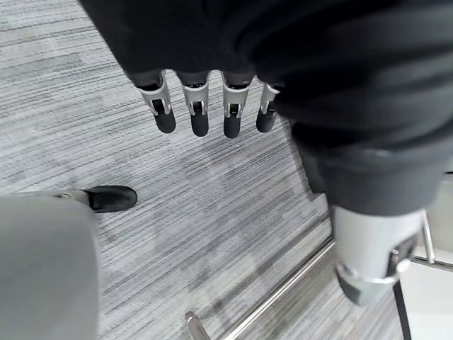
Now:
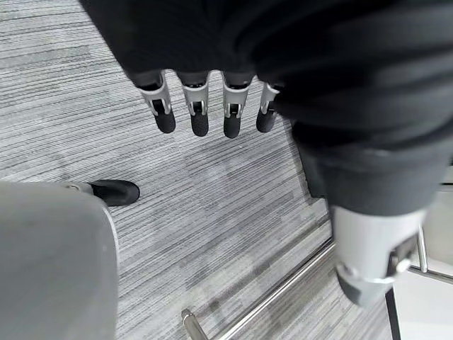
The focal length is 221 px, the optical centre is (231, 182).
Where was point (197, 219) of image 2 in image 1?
[196, 220]
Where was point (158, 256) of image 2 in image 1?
[159, 259]
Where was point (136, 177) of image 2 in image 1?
[133, 182]
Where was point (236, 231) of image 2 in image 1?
[236, 230]
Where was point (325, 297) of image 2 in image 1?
[331, 292]
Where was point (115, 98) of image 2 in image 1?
[108, 104]
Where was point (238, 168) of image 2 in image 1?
[236, 168]
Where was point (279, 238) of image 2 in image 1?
[281, 236]
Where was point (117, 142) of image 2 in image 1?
[112, 148]
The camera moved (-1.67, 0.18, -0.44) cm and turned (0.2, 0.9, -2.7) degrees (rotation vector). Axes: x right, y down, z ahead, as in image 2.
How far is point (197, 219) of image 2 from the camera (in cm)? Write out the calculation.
Match in image 1: (196, 220)
Lens distortion: small
With the camera's turn undone = (196, 220) rotated by (-0.2, -0.9, 2.7) degrees = (191, 219)
Parallax in x = 191 - 197 = -6 px, too small to triangulate
Depth ≈ 69.8 cm
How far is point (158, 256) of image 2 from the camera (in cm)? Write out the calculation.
Match in image 1: (159, 259)
Lens distortion: small
With the camera's turn undone = (159, 259) rotated by (-0.2, -0.9, 2.7) degrees = (151, 257)
Parallax in x = 151 - 158 = -7 px, too small to triangulate
Depth ≈ 64.4 cm
